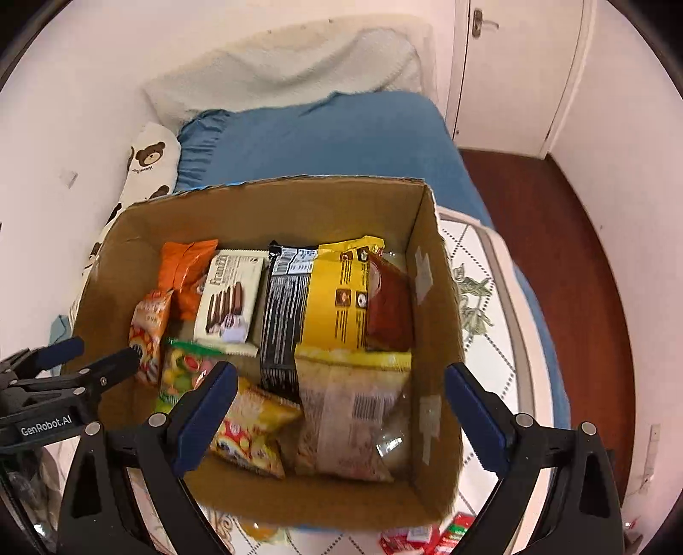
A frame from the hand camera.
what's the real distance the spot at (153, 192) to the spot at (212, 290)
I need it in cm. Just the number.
97.3
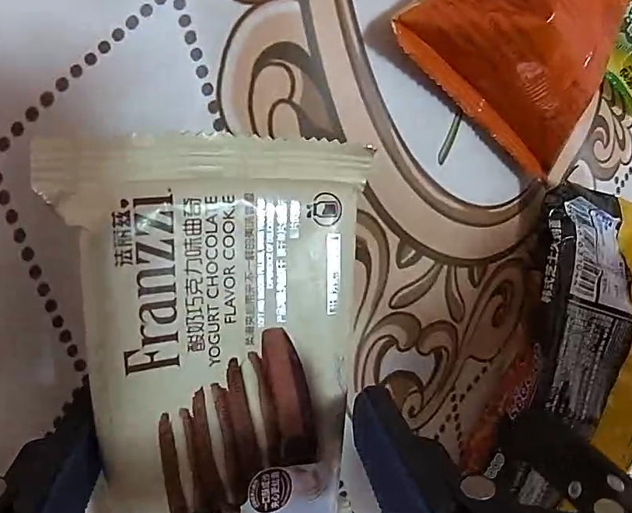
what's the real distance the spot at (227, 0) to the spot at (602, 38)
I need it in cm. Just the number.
13.5
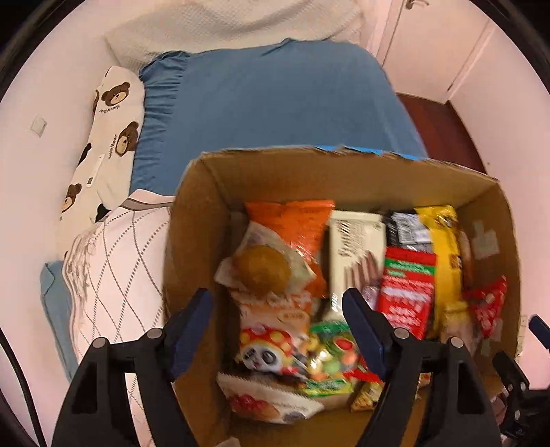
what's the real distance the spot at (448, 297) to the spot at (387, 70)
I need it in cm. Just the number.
166.8
